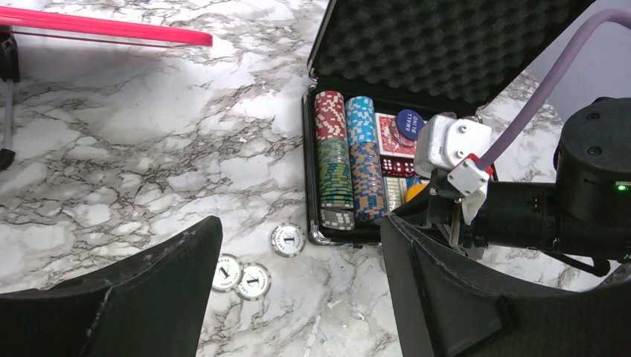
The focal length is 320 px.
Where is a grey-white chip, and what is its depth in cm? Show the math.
Position in the image: (288, 236)
Endpoints: (271, 240), (305, 240)
Span in pixels = 305 − 271 = 34 px
Actual span ≈ 4.0 cm
Depth = focal length × actual span / span in pixels = 320 × 4.0 / 34 = 37.6 cm
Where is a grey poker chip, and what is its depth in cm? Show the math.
Position in the image: (228, 271)
Endpoints: (224, 292), (233, 256)
Span in pixels = √((233 − 224)² + (292 − 256)²) = 37 px
Actual span ≈ 3.7 cm
Depth = focal length × actual span / span in pixels = 320 × 3.7 / 37 = 32.0 cm
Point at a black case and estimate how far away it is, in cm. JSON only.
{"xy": [428, 55], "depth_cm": 42.3}
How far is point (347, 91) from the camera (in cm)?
43.1
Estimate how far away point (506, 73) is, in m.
0.464
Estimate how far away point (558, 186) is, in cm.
21.7
